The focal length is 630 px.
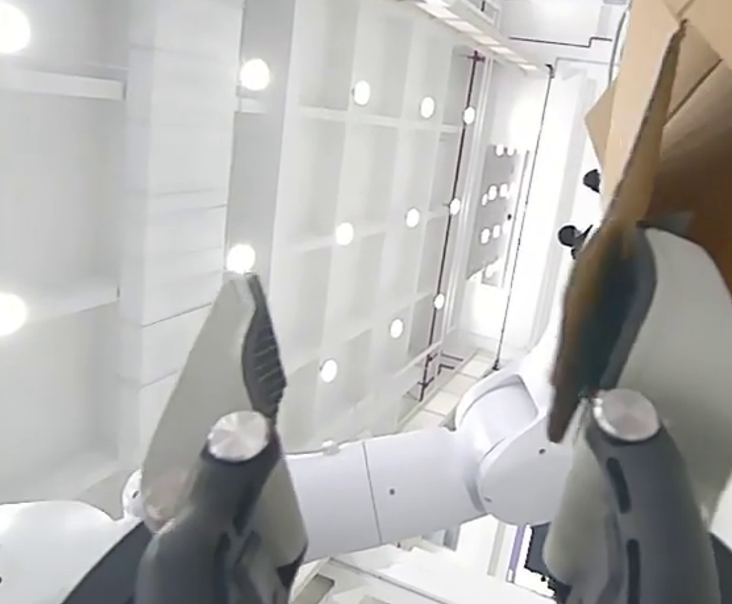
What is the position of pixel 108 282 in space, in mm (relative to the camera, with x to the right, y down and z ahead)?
(-1807, -145, 4677)

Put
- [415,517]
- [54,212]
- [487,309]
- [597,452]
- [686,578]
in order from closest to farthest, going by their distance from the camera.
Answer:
[686,578]
[597,452]
[415,517]
[54,212]
[487,309]

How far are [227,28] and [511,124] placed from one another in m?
3.58

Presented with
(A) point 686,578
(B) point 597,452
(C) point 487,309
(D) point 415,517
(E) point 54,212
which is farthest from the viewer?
(C) point 487,309

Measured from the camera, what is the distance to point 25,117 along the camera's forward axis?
4.04 meters

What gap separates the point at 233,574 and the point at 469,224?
24.023ft

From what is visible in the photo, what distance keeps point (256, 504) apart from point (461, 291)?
727.4 centimetres

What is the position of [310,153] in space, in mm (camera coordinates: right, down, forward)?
(-517, -1321, 5668)

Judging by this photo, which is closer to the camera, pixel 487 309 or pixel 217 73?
pixel 217 73

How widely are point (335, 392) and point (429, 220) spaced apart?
7.254 feet

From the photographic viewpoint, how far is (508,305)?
6831 millimetres

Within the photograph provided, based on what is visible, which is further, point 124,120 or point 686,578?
point 124,120

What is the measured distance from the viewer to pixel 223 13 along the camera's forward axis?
444.7cm

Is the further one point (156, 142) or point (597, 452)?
point (156, 142)

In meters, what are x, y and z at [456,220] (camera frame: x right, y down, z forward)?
(1.014, -0.958, 7.322)

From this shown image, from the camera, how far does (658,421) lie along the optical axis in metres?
0.09

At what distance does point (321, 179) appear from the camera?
5.84 meters

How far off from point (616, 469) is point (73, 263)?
4835 mm

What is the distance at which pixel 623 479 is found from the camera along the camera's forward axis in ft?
0.26

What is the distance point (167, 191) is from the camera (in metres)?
4.51

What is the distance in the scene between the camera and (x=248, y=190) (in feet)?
17.44

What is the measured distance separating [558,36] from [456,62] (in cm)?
119.8

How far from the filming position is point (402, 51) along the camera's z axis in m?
6.35
